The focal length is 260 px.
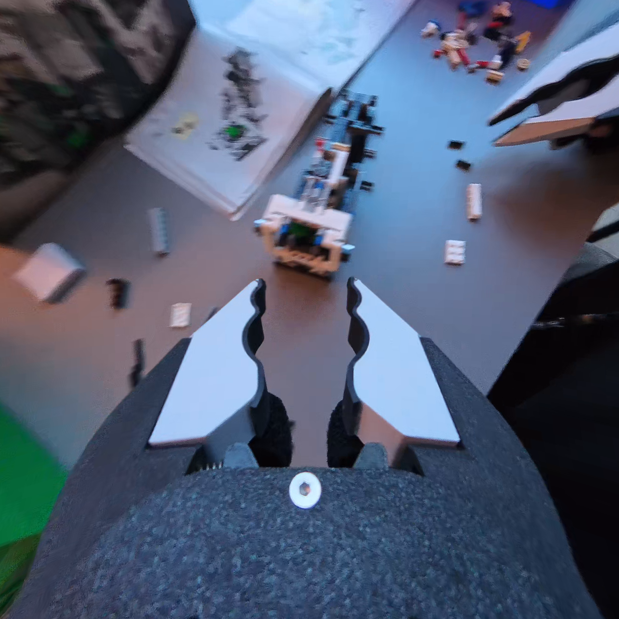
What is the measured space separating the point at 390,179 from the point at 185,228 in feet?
0.779

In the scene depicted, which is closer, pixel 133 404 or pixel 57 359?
pixel 133 404

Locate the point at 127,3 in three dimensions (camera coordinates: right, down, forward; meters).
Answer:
(-0.178, -0.300, 0.254)

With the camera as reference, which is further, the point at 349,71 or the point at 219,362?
the point at 349,71

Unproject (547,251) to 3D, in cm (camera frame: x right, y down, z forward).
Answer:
(24.3, -5.9, 26.5)

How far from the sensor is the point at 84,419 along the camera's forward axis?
10.34 inches

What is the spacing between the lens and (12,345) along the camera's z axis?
0.281m

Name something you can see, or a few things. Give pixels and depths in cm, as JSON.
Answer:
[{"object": "grey table", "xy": [418, 100], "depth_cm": 30.5}]

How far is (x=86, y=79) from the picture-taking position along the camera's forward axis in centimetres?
26.6

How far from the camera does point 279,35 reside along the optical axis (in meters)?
0.328

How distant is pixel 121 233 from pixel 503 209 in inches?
16.62

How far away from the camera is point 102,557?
0.042 m

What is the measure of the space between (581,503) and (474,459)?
26.2 centimetres

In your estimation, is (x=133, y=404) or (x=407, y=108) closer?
(x=133, y=404)

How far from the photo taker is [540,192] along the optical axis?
276 millimetres

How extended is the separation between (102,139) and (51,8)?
107 millimetres

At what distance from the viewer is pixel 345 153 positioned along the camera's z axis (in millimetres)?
244

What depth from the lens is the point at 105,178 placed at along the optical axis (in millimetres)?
312
